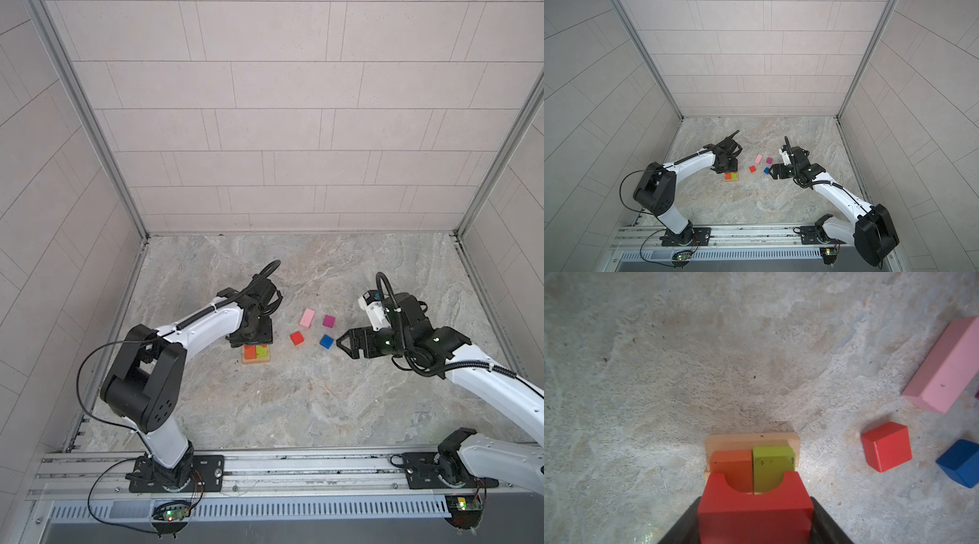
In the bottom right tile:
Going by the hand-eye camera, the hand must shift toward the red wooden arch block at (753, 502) up.
